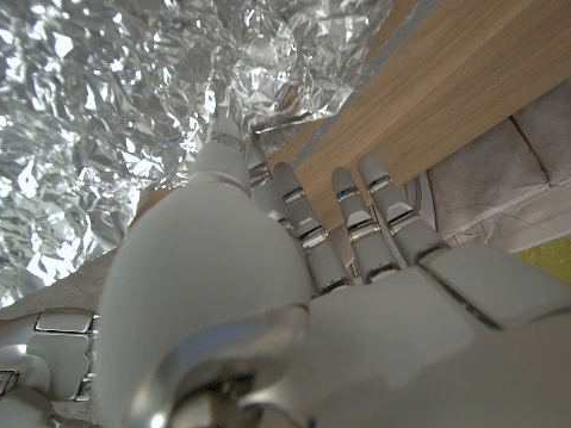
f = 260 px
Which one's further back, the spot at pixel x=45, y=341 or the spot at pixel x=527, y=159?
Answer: spot at pixel x=527, y=159
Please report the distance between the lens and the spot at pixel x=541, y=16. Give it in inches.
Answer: 10.4
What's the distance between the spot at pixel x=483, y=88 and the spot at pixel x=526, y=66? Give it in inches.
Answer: 1.9
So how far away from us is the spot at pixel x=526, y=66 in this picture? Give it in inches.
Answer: 12.4
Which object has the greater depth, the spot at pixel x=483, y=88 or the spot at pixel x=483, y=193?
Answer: spot at pixel x=483, y=193
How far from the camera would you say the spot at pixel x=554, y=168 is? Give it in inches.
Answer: 13.5
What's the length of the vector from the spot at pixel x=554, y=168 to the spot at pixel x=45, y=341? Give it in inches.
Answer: 26.1
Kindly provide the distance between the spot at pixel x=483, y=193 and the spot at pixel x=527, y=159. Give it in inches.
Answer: 2.9
